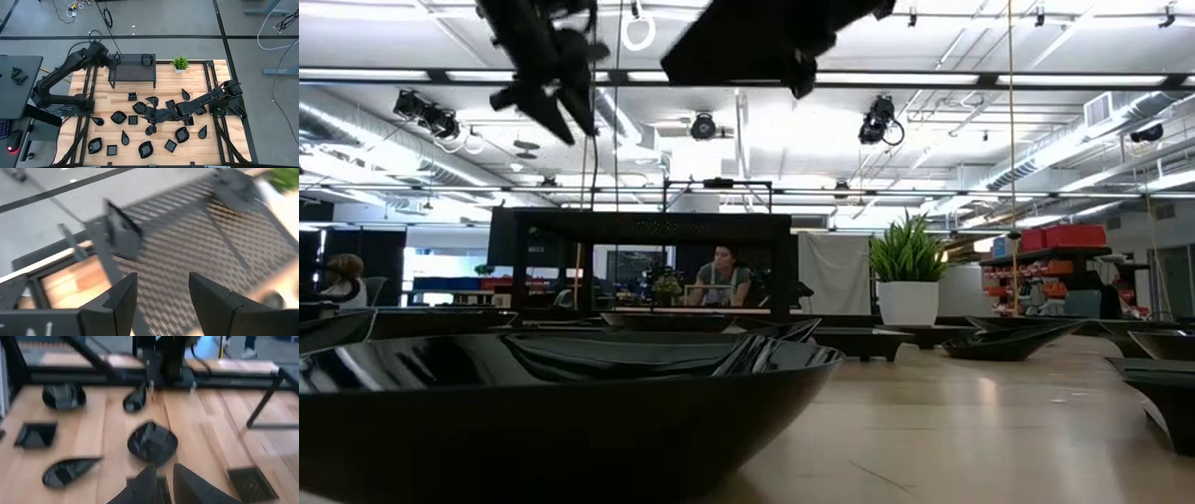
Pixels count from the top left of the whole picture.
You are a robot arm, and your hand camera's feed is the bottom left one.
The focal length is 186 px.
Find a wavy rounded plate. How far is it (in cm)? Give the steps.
Position in the image: (151, 442)
Edges: (134, 431), (172, 455)
Apparent span = sqrt((172 - 134)**2 + (455 - 431)**2) = 45 px
Actual span ~ 8.0 cm
Distance from the camera = focal length * actual span / apparent span = 186 * 8.0 / 45 = 33.1 cm
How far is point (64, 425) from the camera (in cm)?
36.7
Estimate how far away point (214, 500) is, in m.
0.07
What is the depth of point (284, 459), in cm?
35.3
